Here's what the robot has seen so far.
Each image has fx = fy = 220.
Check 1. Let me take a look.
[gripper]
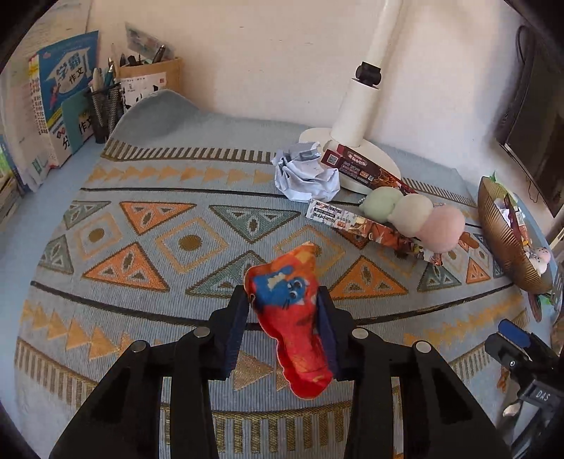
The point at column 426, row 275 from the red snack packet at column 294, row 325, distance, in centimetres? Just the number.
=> 16.8
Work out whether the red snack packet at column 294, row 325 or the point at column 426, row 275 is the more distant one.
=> point at column 426, row 275
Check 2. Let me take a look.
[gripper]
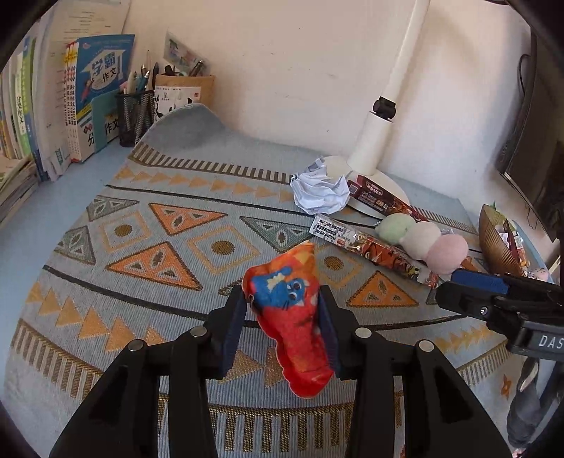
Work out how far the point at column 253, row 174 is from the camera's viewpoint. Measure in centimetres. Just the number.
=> 27.9
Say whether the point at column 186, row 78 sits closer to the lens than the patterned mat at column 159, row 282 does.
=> no
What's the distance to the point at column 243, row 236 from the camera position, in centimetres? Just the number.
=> 19.6
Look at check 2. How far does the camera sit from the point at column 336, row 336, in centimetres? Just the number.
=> 7.8
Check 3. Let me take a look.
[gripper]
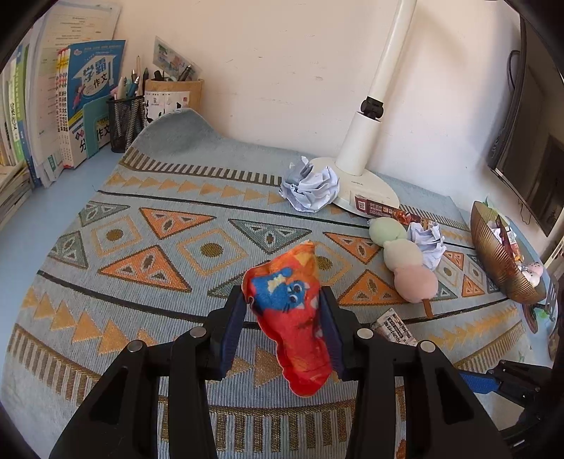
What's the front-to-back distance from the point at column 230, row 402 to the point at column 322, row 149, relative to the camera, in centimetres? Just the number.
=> 28.7
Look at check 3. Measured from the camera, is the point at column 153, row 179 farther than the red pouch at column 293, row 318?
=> yes
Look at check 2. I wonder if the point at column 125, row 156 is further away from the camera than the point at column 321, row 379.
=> yes
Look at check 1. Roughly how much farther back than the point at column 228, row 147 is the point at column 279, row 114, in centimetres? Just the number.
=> 6.5
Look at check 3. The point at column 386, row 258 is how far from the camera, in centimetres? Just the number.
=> 20.5
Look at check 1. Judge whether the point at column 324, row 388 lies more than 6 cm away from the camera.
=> yes
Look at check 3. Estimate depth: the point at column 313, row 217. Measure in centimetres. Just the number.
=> 24.9
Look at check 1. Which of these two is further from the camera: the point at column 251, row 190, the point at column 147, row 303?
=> point at column 251, row 190
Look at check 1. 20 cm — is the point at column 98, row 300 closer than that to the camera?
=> yes
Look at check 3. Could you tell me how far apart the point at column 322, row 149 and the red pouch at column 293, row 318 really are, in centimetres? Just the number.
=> 35.4
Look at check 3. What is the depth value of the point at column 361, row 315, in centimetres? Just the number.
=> 16.4
